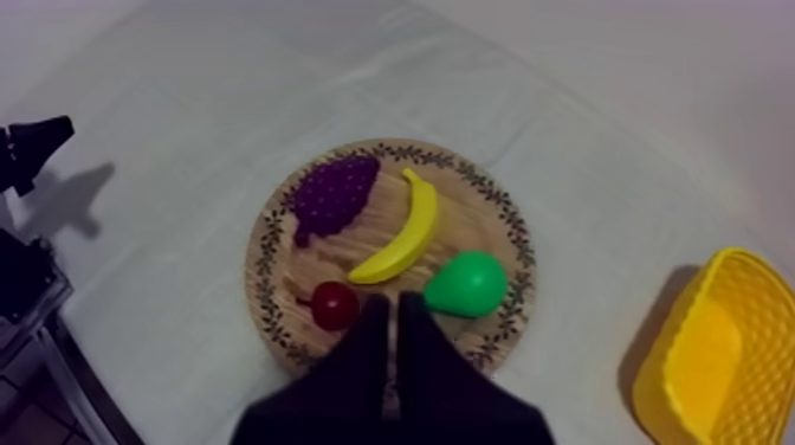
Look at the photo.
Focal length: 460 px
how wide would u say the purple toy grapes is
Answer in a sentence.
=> The estimated width of the purple toy grapes is 6.6 cm.
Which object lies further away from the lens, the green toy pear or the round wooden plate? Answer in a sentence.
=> Between the green toy pear and the round wooden plate, the more distant from the lens is the round wooden plate.
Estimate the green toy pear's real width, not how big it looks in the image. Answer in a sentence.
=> To grasp the green toy pear, the gripper must open about 6.9 cm.
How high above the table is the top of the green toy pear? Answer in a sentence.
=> The top of the green toy pear is 6.0 cm above the table.
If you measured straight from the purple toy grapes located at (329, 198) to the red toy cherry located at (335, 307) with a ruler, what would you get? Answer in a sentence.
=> The straight-line distance between the purple toy grapes located at (329, 198) and the red toy cherry located at (335, 307) is 11.2 cm.
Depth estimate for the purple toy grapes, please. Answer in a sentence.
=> Seen from the camera, the purple toy grapes lies at a depth of 46.3 cm.
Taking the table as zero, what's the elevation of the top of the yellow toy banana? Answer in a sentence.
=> The top of the yellow toy banana is 3.6 cm above the table.
